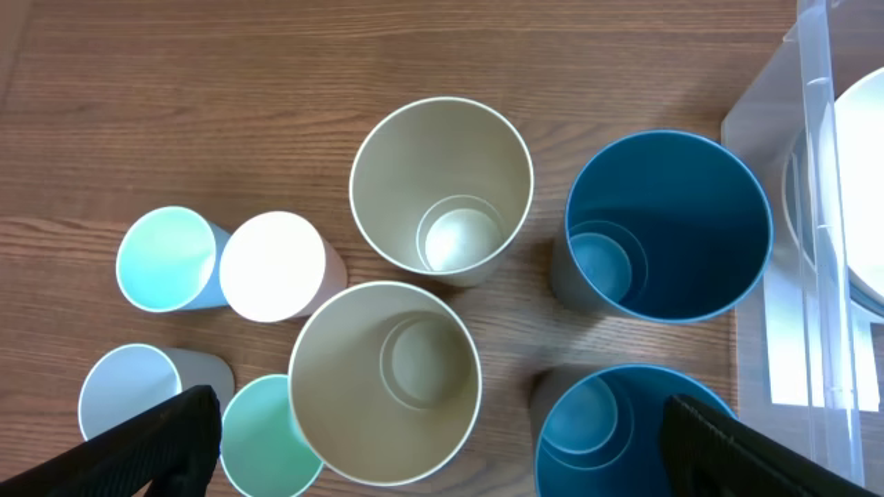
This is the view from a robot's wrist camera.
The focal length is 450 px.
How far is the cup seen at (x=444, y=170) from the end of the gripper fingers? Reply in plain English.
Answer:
23.3cm away.
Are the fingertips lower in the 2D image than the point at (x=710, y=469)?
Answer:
No.
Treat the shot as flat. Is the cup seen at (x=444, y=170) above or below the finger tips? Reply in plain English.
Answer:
The cup seen at (x=444, y=170) appears above the finger tips in the shot.
